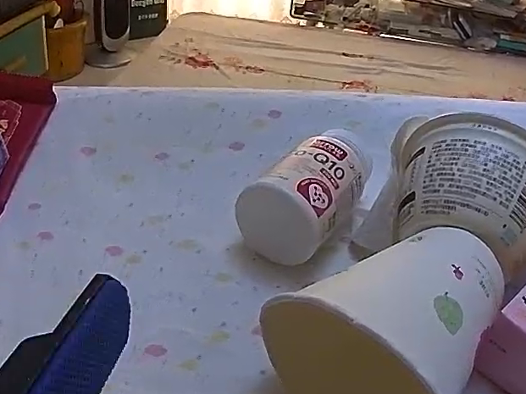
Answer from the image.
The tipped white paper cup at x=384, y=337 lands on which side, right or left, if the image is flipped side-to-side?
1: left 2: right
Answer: 1
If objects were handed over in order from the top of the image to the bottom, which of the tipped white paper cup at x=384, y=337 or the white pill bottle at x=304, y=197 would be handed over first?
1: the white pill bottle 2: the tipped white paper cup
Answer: 1
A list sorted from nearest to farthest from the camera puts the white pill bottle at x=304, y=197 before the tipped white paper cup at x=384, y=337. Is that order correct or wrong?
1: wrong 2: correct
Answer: 1
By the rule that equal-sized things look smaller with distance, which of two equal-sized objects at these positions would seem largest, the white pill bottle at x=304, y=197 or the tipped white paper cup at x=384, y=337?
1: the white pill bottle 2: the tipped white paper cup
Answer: 2
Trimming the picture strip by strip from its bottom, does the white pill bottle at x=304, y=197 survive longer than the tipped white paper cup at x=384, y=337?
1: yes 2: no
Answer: 1
